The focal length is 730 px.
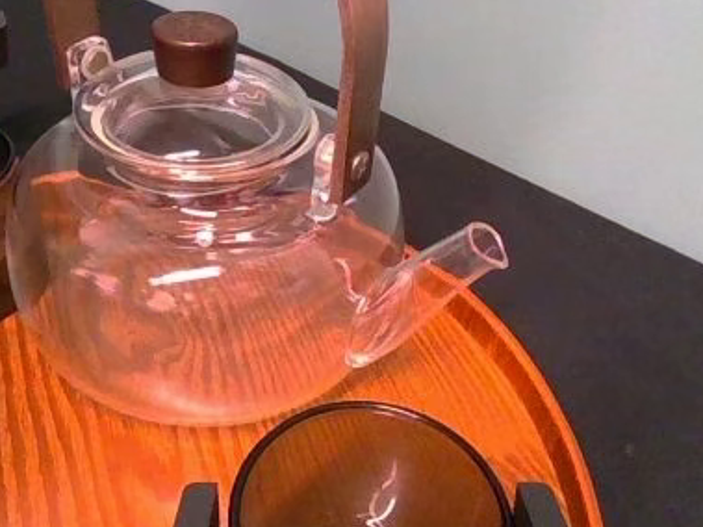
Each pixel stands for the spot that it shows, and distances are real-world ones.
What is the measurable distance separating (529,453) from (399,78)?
27.9 cm

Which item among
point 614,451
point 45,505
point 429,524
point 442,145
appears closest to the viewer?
point 429,524

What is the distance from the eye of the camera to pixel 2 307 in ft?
0.94

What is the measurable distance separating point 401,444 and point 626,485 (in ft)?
0.37

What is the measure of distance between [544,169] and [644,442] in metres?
0.19

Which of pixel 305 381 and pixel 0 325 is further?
pixel 0 325

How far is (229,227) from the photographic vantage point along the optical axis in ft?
0.74

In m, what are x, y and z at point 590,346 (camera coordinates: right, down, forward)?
(0.103, 0.036, 0.315)

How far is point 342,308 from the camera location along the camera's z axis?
240mm

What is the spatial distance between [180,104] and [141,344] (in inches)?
3.06

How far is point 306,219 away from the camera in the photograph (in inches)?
9.05

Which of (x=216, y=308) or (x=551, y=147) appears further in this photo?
(x=551, y=147)

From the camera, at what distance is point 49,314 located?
24.3 cm

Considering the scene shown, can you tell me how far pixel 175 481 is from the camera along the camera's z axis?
0.785ft

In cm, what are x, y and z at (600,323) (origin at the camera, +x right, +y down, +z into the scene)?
(11.1, 2.7, 32.7)

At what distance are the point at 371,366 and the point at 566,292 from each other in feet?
0.37

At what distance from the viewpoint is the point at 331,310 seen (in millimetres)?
239

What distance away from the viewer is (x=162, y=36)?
0.23 meters

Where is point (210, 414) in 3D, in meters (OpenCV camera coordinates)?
(-0.048, 0.052, 0.246)

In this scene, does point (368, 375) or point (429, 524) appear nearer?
point (429, 524)

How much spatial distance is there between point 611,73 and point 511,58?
0.06 meters

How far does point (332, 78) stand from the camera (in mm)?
505

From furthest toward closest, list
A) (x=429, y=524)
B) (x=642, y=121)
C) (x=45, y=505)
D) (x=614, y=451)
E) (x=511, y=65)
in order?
(x=511, y=65) → (x=642, y=121) → (x=614, y=451) → (x=45, y=505) → (x=429, y=524)
